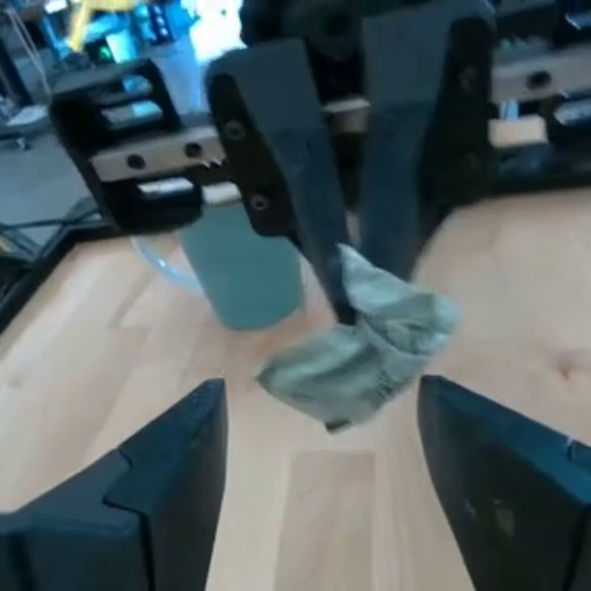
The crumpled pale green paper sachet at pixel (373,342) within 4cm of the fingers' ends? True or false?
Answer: true
